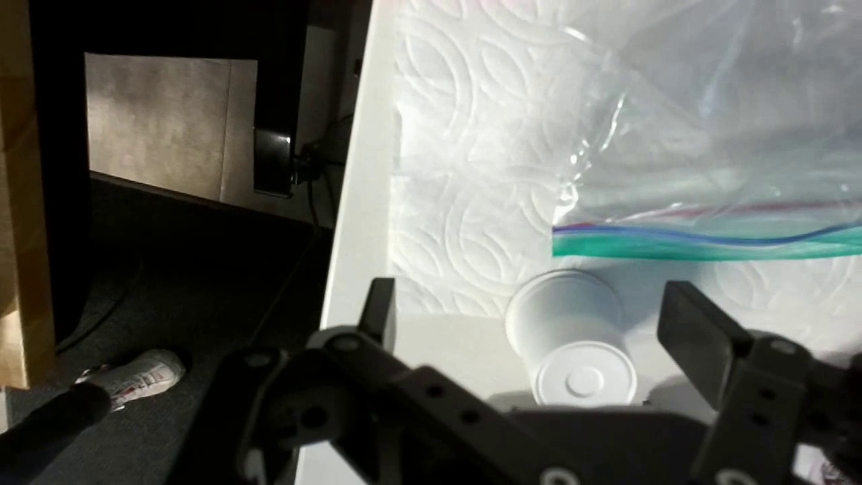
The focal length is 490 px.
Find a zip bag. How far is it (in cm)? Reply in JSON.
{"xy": [727, 161], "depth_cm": 19.9}
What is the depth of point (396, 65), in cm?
19.8
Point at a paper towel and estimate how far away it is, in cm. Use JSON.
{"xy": [465, 203], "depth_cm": 21.2}
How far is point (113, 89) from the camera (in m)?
1.18
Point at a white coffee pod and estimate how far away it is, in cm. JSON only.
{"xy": [572, 336], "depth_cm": 18.4}
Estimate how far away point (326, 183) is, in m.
1.22
